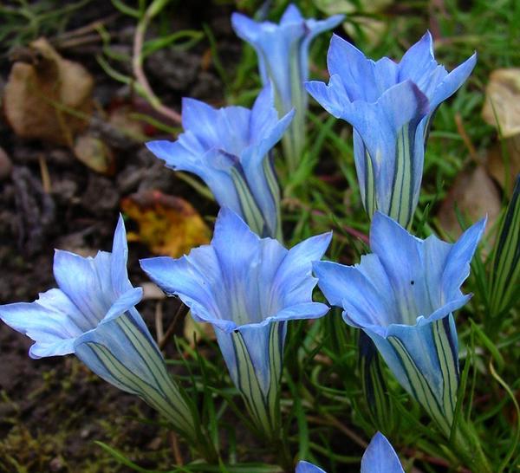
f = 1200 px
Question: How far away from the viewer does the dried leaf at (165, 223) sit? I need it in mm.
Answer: 417

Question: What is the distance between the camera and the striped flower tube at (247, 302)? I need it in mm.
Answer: 303

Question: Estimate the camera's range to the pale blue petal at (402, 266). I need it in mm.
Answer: 286

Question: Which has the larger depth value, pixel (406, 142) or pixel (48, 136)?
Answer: pixel (48, 136)

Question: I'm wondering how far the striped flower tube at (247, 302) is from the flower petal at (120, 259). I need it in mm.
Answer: 36

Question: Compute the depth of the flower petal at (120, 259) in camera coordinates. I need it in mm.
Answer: 287

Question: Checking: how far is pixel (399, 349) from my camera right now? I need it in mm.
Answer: 285

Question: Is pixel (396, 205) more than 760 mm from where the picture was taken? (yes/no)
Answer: No

